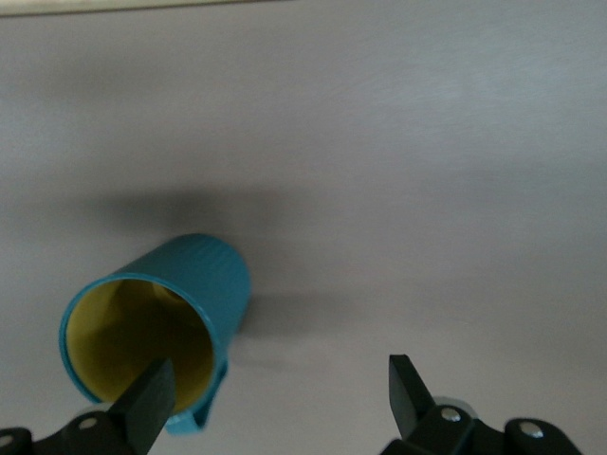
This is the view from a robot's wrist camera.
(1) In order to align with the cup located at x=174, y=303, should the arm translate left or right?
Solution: Left
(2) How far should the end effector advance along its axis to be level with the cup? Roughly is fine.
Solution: About 95mm
